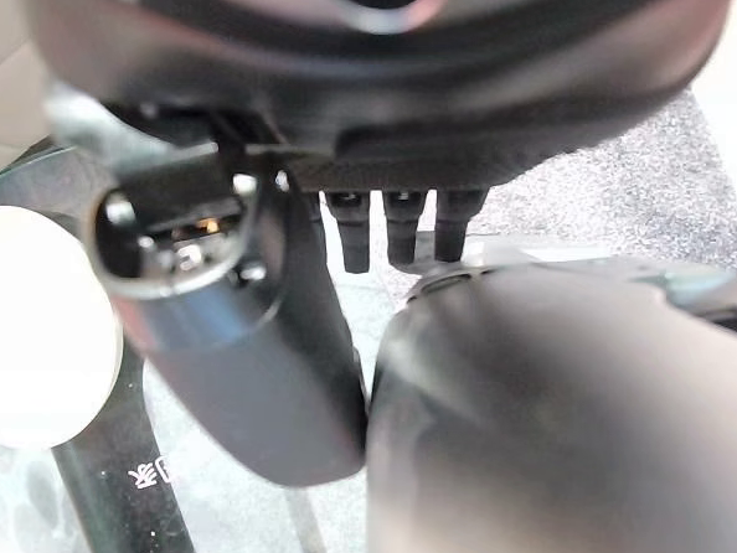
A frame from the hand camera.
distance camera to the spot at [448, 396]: 8.5 cm
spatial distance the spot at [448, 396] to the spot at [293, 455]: 3.7 cm
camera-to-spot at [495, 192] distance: 52.0 cm
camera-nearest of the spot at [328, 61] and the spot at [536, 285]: the spot at [328, 61]
